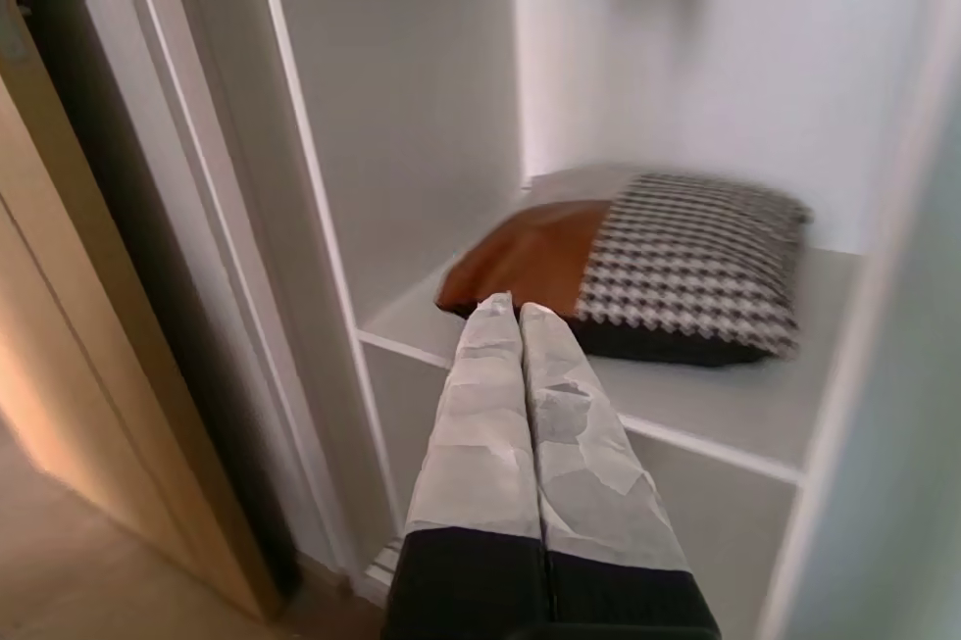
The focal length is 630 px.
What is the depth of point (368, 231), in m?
0.844
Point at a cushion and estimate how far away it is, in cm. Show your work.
Pixel: (660, 263)
Opposite edges: (473, 248), (792, 280)
Size in pixels = sqrt((792 - 473)^2 + (280 - 248)^2) = 321 px
Real size: about 37.5 cm
Distance from the camera = focal length * real size / size in pixels = 630 * 37.5 / 321 = 73.6 cm
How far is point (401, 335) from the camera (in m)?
0.899
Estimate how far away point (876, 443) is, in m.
0.443
